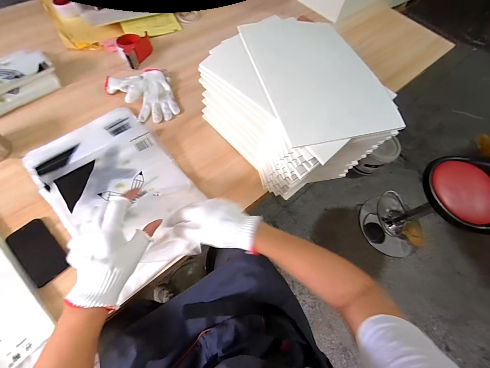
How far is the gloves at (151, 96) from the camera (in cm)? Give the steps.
Endpoints: (105, 91), (173, 91)
True size ≈ 21.6 cm
Size in the image = 173 - 105 = 68 px
Focal length ≈ 230 px
Depth = focal length * true size / size in the image = 230 * 21.6 / 68 = 73.1 cm
